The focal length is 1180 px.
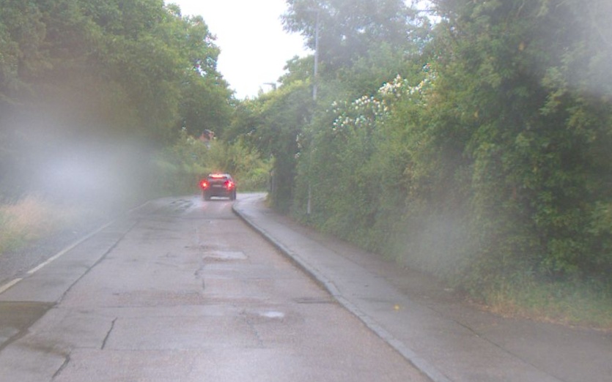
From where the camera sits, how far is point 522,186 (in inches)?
588

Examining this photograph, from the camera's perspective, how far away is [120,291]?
16.5 meters

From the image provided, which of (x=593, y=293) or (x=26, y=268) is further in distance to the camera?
(x=26, y=268)

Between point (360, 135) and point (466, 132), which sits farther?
point (360, 135)

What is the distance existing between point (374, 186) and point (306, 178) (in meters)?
13.7

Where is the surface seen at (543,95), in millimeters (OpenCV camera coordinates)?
(2932, -1130, 14923)

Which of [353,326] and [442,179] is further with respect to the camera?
[442,179]

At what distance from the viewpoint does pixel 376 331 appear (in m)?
12.3

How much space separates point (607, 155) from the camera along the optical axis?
1470cm

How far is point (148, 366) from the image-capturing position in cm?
982

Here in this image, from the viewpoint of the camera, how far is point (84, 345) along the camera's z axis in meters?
11.2

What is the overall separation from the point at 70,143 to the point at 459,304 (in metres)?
26.7

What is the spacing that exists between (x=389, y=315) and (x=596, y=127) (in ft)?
10.3

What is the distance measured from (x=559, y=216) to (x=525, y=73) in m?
1.76

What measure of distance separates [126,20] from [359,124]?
18.5m

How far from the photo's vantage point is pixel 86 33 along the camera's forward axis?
3906cm

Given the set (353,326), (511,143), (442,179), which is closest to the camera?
(353,326)

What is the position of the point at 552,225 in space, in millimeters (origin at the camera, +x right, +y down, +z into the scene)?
(3055, 407, 14987)

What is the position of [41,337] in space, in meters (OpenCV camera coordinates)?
(-2.63, 1.39, 11.63)

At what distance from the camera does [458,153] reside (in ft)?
55.0

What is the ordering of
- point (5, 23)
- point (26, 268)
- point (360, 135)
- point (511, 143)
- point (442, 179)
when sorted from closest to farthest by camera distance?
point (511, 143)
point (442, 179)
point (26, 268)
point (360, 135)
point (5, 23)

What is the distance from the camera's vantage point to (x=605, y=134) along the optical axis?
48.4 feet

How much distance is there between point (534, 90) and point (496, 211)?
1.70 m
